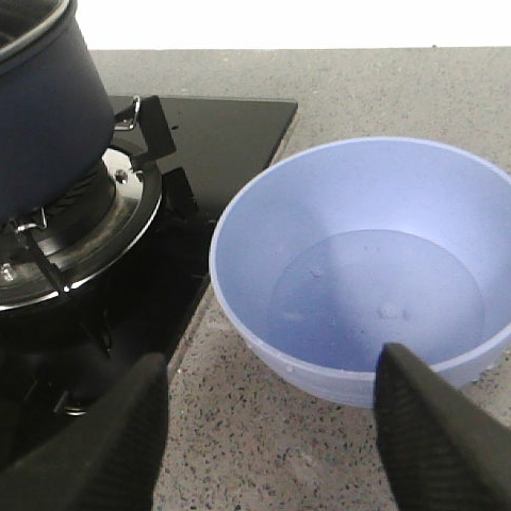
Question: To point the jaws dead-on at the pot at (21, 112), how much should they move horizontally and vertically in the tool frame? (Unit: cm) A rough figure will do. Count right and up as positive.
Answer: -13, 4

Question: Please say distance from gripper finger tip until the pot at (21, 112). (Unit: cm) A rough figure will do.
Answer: 23

